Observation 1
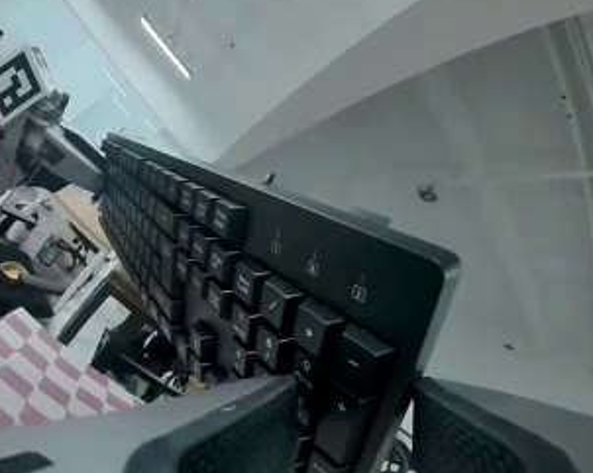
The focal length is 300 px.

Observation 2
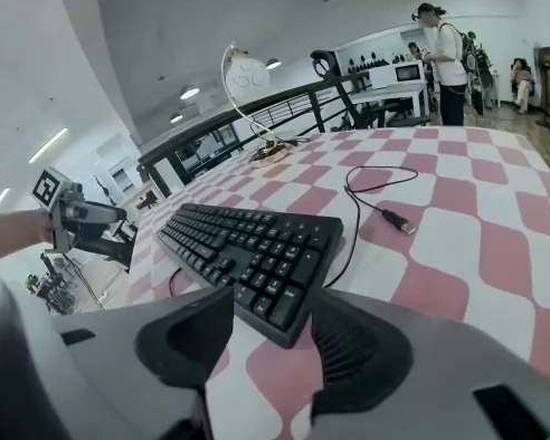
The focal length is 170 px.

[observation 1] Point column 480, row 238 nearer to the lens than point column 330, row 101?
No.

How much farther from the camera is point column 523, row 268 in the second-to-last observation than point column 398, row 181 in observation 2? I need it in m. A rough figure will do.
2.8

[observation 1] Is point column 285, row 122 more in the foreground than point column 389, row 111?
Yes.

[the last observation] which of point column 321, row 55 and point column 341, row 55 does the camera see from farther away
point column 341, row 55

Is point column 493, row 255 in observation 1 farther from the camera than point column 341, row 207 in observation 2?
Yes.

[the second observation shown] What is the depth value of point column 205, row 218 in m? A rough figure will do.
0.3

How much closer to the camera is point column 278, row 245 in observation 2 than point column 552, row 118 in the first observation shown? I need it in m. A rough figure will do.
1.5

